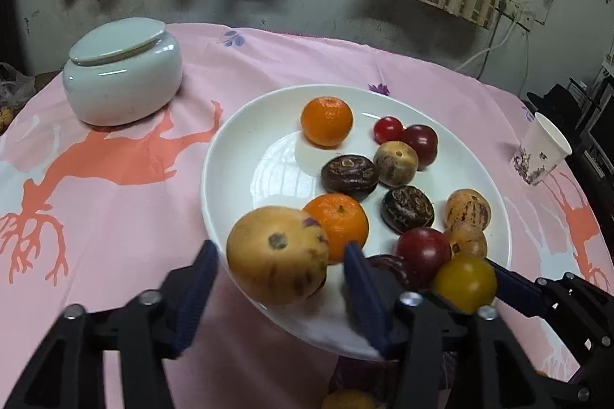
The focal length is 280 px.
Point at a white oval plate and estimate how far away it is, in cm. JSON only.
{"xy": [260, 160], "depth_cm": 22.4}
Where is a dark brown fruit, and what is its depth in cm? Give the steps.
Location: (352, 176)
Edges: (323, 167), (377, 183)
Size in pixels = √((377 − 323)² + (183 − 167)²) = 56 px
Real size ≈ 4.3 cm
Distance from the camera = focal length × real size / size in pixels = 280 × 4.3 / 56 = 21.5 cm
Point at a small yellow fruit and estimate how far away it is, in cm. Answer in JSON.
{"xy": [345, 406], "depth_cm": 9.8}
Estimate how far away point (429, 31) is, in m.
0.78
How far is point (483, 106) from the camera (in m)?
0.36
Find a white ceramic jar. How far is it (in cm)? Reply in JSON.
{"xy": [123, 71], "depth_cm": 20.6}
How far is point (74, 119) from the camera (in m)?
0.24
